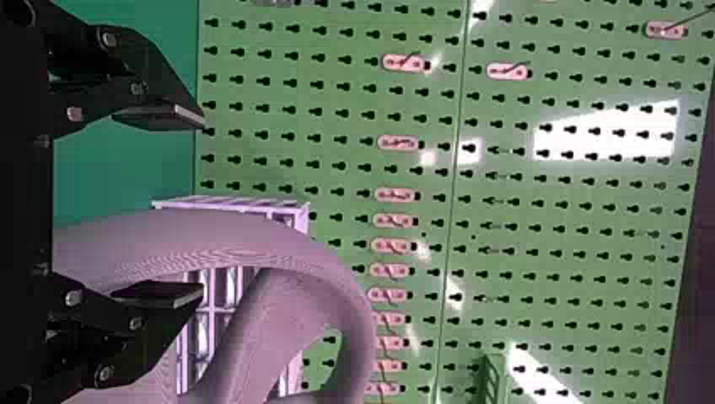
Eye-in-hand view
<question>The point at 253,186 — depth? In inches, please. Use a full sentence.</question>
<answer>The distance between the lens and the point at 253,186 is 27.8 in.</answer>
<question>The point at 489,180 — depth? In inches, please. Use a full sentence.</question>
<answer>The distance between the lens and the point at 489,180 is 28.0 in.</answer>
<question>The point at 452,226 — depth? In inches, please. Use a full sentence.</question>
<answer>The distance between the lens and the point at 452,226 is 28.3 in.</answer>
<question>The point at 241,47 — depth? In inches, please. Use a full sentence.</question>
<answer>The distance between the lens and the point at 241,47 is 26.5 in.</answer>
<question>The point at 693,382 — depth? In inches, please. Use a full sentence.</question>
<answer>The distance between the lens and the point at 693,382 is 33.7 in.</answer>
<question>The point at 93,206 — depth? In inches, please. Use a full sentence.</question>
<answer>The distance between the lens and the point at 93,206 is 16.3 in.</answer>
